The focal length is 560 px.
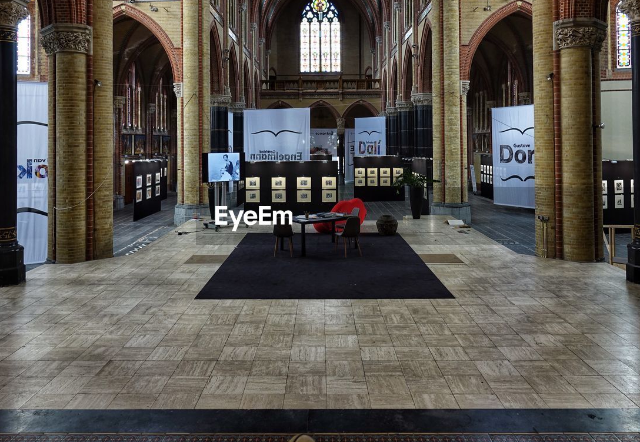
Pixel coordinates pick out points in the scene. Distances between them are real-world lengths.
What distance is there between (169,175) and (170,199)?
740 cm

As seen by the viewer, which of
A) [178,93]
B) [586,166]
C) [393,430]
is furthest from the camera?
[178,93]

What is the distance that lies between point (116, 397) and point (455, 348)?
346 centimetres

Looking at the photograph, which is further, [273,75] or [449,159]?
[273,75]

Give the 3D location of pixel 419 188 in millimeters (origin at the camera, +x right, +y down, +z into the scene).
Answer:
(3322, -1081, 18765)

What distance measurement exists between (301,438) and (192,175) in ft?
53.6

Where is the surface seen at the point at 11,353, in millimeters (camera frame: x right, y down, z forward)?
(-3302, 1416, 5940)

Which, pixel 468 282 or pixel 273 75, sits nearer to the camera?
pixel 468 282

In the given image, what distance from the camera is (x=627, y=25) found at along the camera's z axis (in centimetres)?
2067

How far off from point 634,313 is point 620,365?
2.19 metres

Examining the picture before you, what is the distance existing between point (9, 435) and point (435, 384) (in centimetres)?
352

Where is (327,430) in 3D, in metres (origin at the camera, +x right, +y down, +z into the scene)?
(0.05, 1.58, 4.25)

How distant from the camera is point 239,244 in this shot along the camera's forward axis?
44.3 feet

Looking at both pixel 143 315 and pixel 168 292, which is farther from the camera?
pixel 168 292

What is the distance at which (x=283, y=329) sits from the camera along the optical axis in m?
6.81

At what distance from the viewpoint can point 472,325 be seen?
22.8 feet

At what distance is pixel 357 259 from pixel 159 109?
24.1 metres

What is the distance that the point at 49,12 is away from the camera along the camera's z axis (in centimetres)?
1074

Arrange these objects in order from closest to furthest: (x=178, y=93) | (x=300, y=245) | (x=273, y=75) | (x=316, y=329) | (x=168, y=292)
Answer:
(x=316, y=329) → (x=168, y=292) → (x=300, y=245) → (x=178, y=93) → (x=273, y=75)

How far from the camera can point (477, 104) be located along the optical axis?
122 feet

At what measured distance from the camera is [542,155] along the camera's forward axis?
11473mm

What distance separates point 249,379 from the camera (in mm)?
5248

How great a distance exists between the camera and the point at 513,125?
18.3 metres
